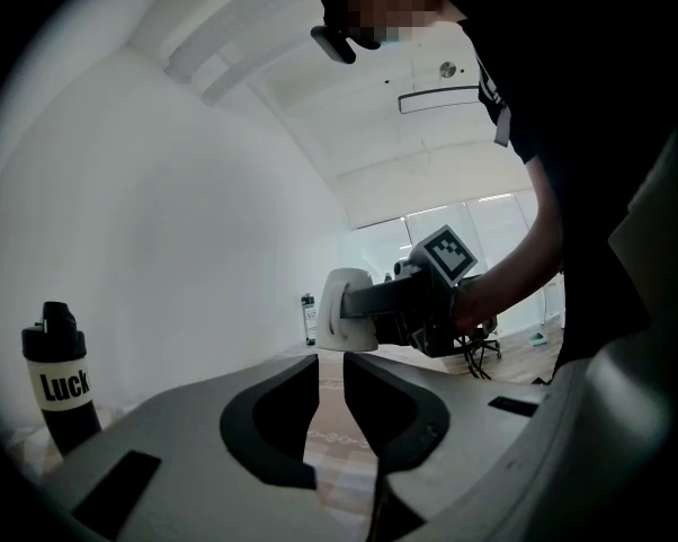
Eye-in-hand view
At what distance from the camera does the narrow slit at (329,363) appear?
52.6 centimeters
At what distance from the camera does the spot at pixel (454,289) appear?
17.2 centimeters
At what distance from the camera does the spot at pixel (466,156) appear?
257.6 centimeters
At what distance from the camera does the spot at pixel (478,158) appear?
251.9 centimeters
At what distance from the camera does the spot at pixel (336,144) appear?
245.1 centimeters
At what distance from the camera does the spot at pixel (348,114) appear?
191.5 centimeters
